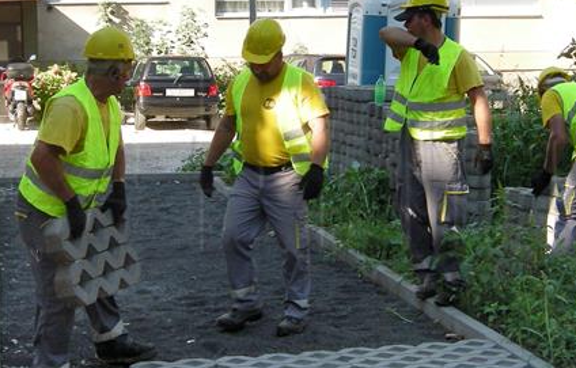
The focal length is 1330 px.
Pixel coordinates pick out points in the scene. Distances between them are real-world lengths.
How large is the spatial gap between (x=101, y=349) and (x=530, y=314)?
246cm

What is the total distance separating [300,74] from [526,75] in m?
26.9

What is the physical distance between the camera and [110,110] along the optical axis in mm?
7088

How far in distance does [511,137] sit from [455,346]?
483 centimetres

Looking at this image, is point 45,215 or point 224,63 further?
point 224,63

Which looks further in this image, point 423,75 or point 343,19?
point 343,19

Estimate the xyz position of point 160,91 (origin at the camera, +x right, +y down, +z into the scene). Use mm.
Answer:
(-2591, -1886, 27262)

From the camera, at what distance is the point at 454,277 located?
8274mm

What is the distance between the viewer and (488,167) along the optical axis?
27.3 feet

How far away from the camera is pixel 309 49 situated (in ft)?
109

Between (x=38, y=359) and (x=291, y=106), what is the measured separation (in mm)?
2236

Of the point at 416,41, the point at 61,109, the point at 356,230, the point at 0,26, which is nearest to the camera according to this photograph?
the point at 61,109

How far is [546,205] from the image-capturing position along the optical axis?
1012cm

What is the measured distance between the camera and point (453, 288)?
328 inches

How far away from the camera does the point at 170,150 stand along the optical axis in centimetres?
2263

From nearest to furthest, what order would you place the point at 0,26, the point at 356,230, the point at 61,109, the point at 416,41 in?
the point at 61,109 < the point at 416,41 < the point at 356,230 < the point at 0,26

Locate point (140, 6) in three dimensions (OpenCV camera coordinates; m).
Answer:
(-3.62, -4.37, 32.76)

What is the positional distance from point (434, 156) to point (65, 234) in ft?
8.41

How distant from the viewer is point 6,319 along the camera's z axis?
8.72m

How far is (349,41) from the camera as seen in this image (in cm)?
2047

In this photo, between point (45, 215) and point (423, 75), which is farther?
point (423, 75)

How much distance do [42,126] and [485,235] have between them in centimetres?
348

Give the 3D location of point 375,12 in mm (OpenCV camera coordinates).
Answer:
(1294, -2527, 19642)
